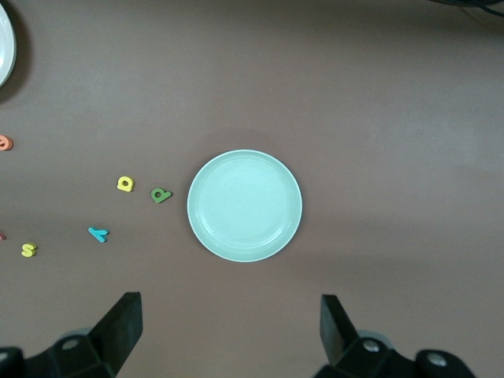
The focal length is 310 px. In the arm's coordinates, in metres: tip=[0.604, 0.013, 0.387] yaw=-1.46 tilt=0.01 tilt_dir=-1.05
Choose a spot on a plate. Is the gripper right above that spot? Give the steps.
Plate: at (244, 198)
Going straight down, the gripper lands at: (243, 199)
Error right in the image ~ 0.001 m
Error up in the image ~ 0.001 m
Image right, in the arm's axes = (cos(yaw), sin(yaw)) = (cos(-1.46), sin(-1.46)) = (0.111, -0.994)
Image up, in the arm's axes = (-sin(yaw), cos(yaw)) = (0.994, 0.111)
Move = error right * image right + error up * image up = 0.001 * (0.111, -0.994) + 0.001 * (0.994, 0.111) = (0.001, -0.001) m
New position = tip + move = (0.604, 0.013) + (0.001, -0.001) = (0.605, 0.012) m
Distance to move = sqrt(0.001**2 + (-0.001)**2) = 0.001 m
Lined up (within 0.02 m)? 0.001 < 0.02, so yes
